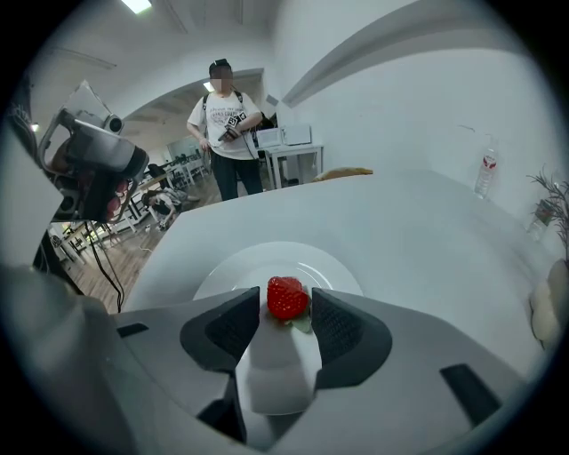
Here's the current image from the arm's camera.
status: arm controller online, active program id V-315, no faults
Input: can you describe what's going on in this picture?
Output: a gripper is reaching over a white table toward a strawberry on a plate, while someone with a backpack stands nearby in a bright room.
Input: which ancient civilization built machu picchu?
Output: the inca
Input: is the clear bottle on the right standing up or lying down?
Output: it's standing upright.
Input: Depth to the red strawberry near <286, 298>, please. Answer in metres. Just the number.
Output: 0.095
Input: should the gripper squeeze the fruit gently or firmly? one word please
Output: gently
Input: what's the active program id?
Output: the active program id is V-315.
